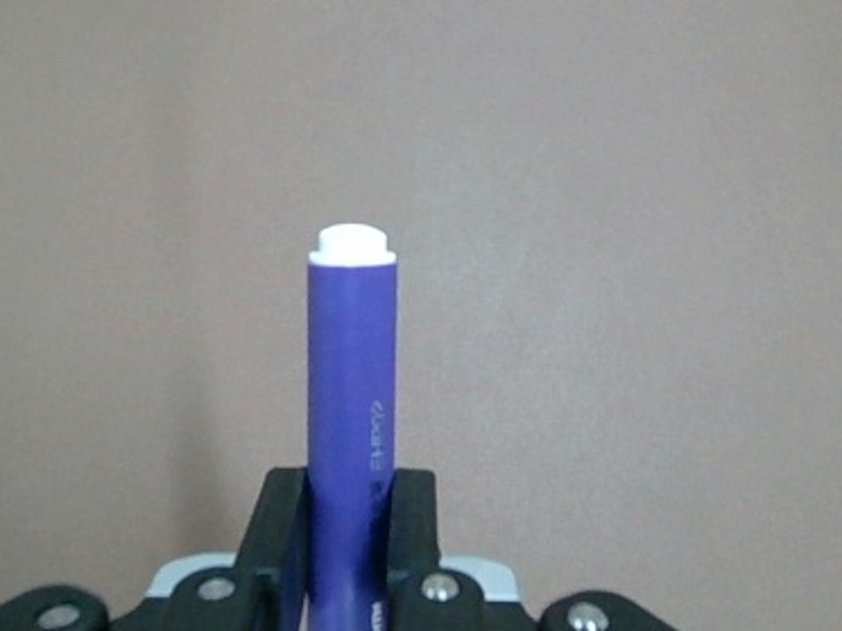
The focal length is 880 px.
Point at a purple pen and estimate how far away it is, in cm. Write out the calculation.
Position in the image: (354, 268)
Edges: (308, 474), (392, 474)
Size in pixels = 392 - 308 = 84 px
True size: about 1.5 cm
Depth = focal length * true size / size in pixels = 880 * 1.5 / 84 = 15.7 cm
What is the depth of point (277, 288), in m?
0.382
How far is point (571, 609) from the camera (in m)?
0.111
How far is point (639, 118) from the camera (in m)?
0.420
